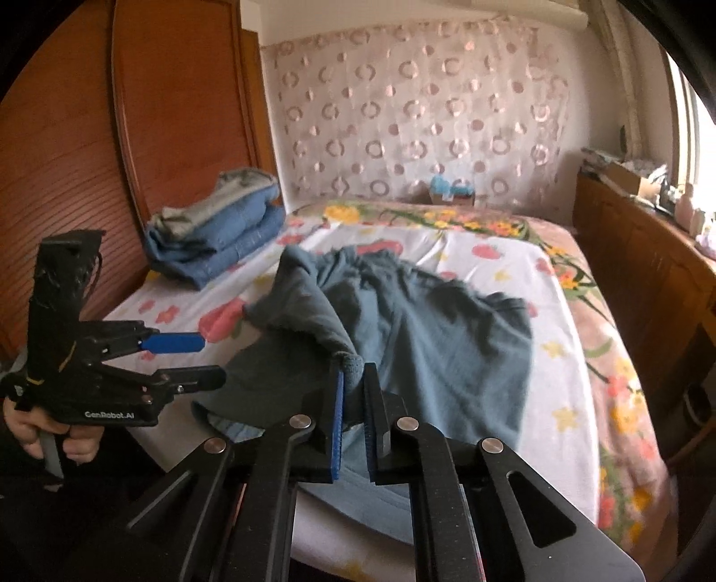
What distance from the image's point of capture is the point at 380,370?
22.3cm

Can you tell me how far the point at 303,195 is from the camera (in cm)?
230.0

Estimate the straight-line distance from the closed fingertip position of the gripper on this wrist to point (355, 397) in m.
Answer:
0.014

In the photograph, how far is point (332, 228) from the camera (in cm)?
51.1

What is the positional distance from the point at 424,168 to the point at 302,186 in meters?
1.047

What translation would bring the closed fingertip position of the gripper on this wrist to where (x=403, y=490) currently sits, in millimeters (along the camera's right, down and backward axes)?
(32, 84, -8)

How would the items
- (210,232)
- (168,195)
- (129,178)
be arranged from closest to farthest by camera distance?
(210,232)
(129,178)
(168,195)

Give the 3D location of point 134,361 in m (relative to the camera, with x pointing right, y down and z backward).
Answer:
(-0.266, 0.081, -0.255)

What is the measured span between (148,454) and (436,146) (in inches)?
84.22

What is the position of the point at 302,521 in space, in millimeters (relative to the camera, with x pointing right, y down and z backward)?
(-30, 140, -127)

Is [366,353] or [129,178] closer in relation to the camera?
[366,353]

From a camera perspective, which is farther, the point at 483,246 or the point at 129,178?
the point at 129,178

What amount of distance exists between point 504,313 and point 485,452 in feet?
0.743

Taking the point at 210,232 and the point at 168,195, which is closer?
the point at 210,232

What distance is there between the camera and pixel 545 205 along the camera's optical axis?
157.8cm

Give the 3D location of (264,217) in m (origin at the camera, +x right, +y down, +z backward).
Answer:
(-0.165, -0.151, -0.497)

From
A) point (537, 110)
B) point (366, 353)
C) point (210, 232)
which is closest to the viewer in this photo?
point (366, 353)

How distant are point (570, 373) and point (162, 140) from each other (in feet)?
4.066

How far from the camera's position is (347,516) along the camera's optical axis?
0.417ft

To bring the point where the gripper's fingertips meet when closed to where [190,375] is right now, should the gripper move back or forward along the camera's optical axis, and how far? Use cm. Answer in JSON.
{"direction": "forward", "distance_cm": 2.9}

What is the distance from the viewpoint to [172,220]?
37.7 centimetres

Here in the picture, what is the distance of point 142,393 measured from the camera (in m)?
0.121

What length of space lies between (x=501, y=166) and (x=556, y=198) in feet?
1.608

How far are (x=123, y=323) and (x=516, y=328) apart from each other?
0.370 metres

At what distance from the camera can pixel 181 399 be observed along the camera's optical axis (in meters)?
0.212

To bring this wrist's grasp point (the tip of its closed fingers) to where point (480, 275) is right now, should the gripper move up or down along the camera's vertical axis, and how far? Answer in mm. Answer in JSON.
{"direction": "up", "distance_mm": 63}

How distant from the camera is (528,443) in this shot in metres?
0.146
